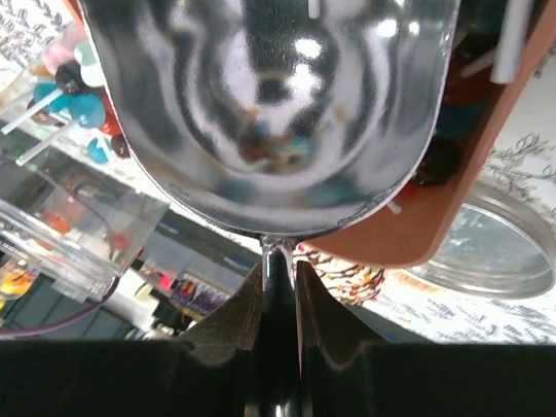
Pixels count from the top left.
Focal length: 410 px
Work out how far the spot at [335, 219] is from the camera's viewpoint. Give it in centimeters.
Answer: That's 10.9 cm.
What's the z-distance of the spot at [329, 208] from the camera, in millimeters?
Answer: The spot at [329, 208] sits about 109 mm away.
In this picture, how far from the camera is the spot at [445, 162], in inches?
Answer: 4.9 in or so.
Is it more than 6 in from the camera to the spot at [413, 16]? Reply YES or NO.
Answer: NO.
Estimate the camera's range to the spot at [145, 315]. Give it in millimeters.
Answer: 2313 mm, roughly.
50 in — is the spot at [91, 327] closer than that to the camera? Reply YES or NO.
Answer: NO.
